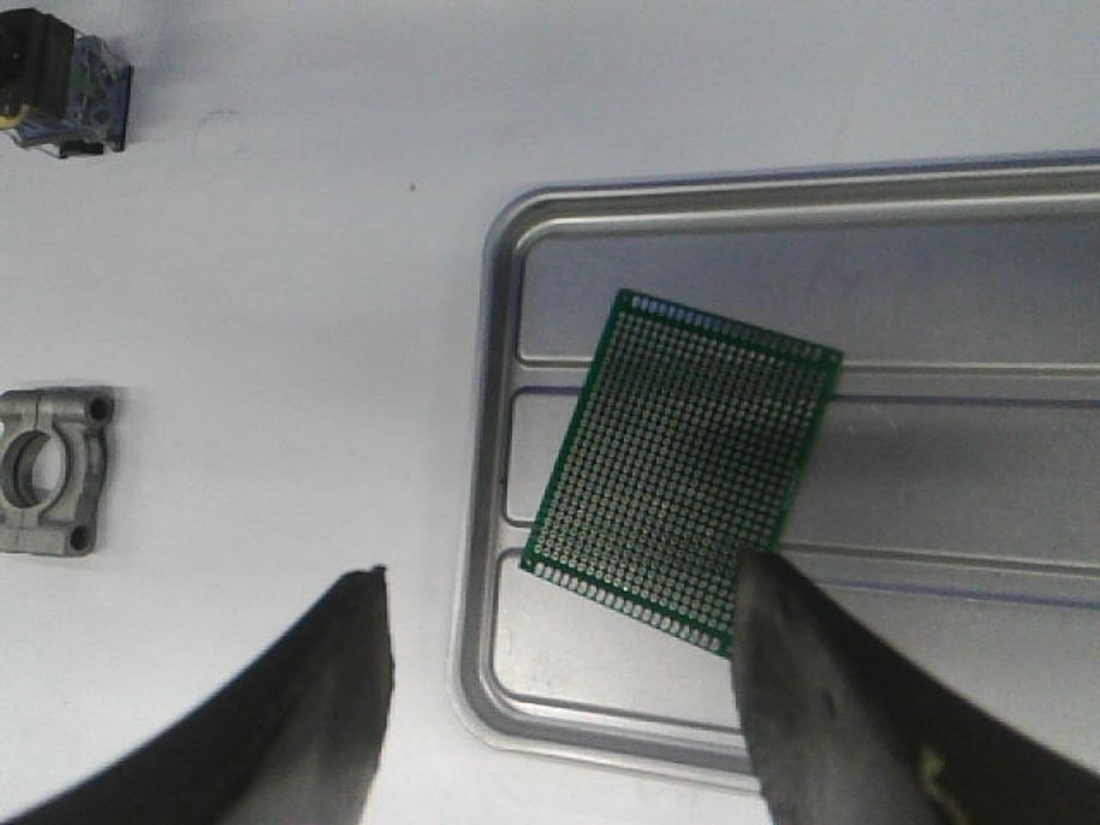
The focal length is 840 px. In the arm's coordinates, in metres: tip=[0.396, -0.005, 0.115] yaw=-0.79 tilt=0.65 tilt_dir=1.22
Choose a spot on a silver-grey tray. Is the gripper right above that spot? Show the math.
Silver-grey tray: at (946, 516)
Where the gripper would land: (685, 602)
Offset right in the picture ≈ 0.061 m
Offset up in the picture ≈ 0.018 m
Picture right, in the arm's axes = (cos(yaw), sin(yaw)) = (cos(-0.79), sin(-0.79)) = (0.704, -0.710)
Picture up, in the arm's axes = (-sin(yaw), cos(yaw)) = (0.710, 0.704)
Move = offset right × picture right + offset up × picture up = 0.061 × (0.704, -0.710) + 0.018 × (0.710, 0.704) = (0.056, -0.031) m
Goal = tip + move = (0.396, -0.005) + (0.056, -0.031) = (0.452, -0.036) m
Distance to move = √(0.056² + (-0.031)²) = 0.064 m
Lined up (within 0.02 m)? 0.064 ≥ 0.02, so no
